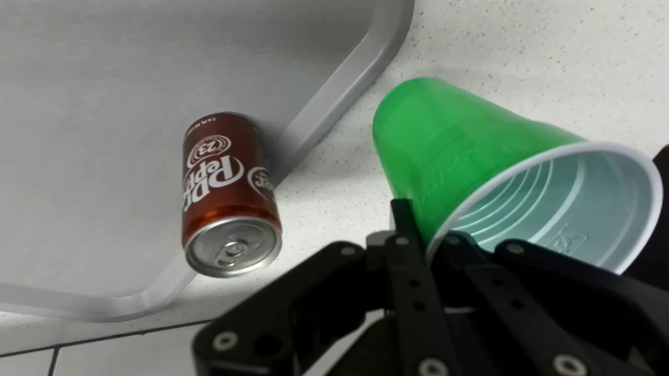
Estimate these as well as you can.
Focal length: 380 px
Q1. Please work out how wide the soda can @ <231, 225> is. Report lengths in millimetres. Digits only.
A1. 52

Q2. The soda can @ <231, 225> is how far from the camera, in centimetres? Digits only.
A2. 20.5

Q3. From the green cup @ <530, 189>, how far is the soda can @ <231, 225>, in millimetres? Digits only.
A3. 154

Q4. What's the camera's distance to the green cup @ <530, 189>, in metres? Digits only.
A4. 0.187

